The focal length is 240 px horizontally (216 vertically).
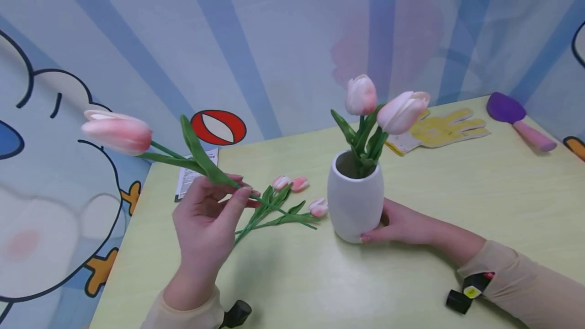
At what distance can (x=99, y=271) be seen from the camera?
49.6 cm

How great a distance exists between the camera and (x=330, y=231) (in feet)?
1.554

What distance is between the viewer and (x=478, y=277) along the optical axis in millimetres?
328

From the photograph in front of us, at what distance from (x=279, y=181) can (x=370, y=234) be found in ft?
0.803

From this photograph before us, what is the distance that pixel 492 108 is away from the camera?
57.9cm

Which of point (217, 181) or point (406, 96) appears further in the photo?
point (217, 181)

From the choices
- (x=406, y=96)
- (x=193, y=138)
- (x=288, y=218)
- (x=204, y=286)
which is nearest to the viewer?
(x=406, y=96)

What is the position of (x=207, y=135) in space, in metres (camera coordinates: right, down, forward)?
(-0.234, -0.088, 0.643)

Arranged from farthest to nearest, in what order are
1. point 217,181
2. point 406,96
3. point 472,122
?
point 472,122 > point 217,181 > point 406,96

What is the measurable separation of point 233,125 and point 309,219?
337 mm

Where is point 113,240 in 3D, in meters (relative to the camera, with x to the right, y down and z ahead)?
(-0.403, 0.189, 0.530)

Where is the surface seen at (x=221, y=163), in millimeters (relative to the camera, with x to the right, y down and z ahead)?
(-203, -4, 670)

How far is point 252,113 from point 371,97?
40.5 centimetres

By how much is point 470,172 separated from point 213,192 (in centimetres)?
50.1

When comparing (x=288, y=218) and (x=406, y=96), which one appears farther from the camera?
(x=288, y=218)

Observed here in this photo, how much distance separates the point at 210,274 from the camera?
0.286 m

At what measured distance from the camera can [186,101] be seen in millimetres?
554

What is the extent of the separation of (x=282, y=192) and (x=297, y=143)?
0.170 metres

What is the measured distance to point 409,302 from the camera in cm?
37.5

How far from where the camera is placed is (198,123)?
607 millimetres

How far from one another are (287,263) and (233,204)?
24.2 cm

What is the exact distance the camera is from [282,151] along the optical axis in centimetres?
62.9

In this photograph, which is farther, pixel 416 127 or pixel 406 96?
pixel 416 127
